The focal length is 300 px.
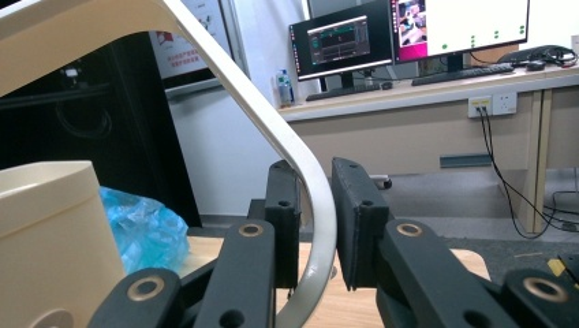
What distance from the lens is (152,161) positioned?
65.22 inches

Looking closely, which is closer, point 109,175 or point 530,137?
point 530,137

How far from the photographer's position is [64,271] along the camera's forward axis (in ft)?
0.69

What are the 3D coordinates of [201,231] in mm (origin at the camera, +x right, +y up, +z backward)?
(-594, -458, -2023)

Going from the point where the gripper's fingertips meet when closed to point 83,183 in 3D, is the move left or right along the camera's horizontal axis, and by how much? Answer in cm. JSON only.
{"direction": "left", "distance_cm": 16.4}

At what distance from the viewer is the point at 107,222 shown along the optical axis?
9.76 inches

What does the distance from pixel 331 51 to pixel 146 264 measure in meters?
1.62

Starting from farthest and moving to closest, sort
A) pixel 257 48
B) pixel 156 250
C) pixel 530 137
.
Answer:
pixel 257 48, pixel 530 137, pixel 156 250

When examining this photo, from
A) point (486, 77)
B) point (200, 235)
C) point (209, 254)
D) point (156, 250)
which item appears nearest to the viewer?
point (156, 250)

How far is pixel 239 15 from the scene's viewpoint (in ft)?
4.93

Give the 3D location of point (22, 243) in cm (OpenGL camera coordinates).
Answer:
(-17.2, -5.1, -19.0)

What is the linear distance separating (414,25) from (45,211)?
5.765 feet

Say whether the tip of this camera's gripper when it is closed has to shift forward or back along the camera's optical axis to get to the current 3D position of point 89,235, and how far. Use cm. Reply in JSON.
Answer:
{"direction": "forward", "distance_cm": 11.5}

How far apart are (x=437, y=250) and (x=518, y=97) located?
145.5 cm

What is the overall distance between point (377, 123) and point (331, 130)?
23.9 cm

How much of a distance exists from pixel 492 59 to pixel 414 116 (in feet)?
2.18

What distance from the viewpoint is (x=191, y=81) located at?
5.639 feet

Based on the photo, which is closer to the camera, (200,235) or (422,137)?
(422,137)

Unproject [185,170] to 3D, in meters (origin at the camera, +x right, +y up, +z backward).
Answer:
(-0.594, -0.032, -1.703)

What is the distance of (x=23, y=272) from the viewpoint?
19.2 cm

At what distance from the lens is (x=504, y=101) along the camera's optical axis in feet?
3.92

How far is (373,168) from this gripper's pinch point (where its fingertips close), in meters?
1.50

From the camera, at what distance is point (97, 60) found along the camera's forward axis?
58.53 inches

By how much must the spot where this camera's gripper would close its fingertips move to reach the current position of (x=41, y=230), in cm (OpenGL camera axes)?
(-17.5, -3.6, -8.6)

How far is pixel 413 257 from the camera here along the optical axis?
0.06m

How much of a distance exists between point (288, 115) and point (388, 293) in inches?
61.26

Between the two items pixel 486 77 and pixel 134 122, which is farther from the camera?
pixel 134 122
